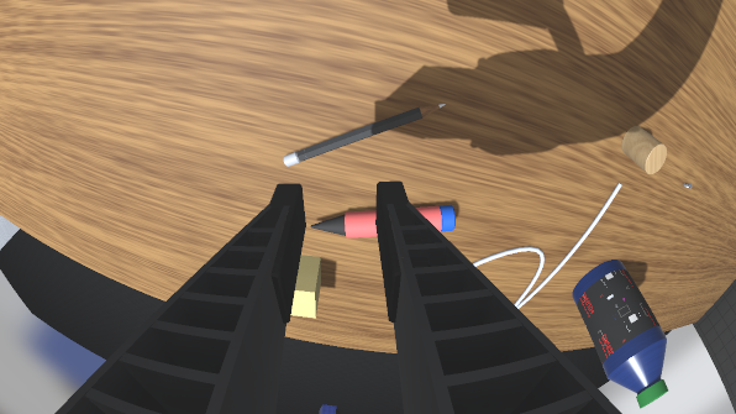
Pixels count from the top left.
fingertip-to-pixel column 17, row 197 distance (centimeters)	44.9
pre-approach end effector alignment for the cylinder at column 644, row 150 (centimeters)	20.4 to the right and 0.0 up
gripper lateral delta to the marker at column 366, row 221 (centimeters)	1.4 to the right
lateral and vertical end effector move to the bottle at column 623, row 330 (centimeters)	24.1 to the right and 15.2 down
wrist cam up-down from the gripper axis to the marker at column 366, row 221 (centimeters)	6.1 down
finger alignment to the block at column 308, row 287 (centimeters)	2.6 to the left and 11.2 down
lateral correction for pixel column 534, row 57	right
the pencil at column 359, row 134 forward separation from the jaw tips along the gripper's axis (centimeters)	8.1
